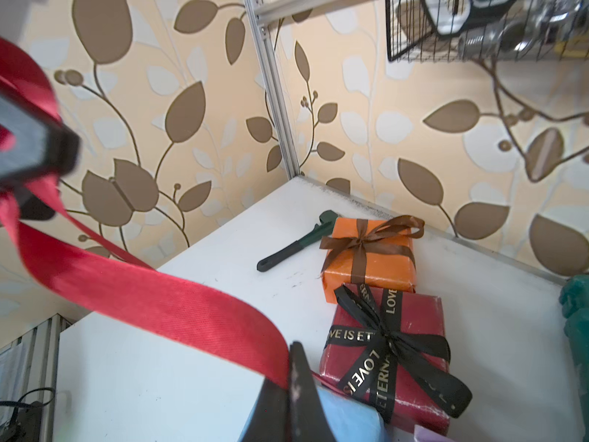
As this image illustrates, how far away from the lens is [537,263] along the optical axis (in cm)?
42.9

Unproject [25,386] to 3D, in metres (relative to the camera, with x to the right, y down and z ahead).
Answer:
(-0.526, 0.300, 0.467)

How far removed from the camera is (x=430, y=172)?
0.483 m

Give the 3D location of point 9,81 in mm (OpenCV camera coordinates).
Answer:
(-109, -50, 89)

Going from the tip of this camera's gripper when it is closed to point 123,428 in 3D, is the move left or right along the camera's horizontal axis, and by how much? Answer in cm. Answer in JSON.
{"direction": "left", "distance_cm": 26.0}

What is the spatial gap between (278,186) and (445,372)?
70.8 centimetres

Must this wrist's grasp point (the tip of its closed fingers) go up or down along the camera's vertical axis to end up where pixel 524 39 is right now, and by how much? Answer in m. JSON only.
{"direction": "up", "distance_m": 0.187}

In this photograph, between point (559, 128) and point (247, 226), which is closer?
point (559, 128)

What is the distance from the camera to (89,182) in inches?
21.78

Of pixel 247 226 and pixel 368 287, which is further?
pixel 247 226

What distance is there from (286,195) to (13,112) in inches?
26.99

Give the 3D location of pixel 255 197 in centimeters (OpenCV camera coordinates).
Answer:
(-13.5, -7.6, 84.3)

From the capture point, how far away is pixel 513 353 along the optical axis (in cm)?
33.9

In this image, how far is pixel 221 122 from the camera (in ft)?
2.256

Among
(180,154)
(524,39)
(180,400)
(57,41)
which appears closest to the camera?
(524,39)

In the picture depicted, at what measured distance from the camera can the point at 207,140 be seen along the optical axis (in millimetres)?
682

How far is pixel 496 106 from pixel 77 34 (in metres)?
0.745

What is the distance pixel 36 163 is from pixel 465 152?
510mm

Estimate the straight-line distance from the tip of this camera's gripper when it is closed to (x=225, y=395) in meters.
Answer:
0.354

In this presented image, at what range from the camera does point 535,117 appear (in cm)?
33.8

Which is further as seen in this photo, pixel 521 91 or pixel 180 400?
pixel 180 400

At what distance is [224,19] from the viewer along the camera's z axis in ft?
1.982

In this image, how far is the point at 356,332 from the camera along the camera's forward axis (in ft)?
1.045

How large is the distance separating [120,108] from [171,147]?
0.130 meters

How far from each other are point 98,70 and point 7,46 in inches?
22.30

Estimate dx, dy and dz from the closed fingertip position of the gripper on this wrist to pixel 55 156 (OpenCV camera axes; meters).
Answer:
(-0.088, -0.072, -0.006)

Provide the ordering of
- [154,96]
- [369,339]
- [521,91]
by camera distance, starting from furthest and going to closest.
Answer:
[154,96] > [521,91] > [369,339]
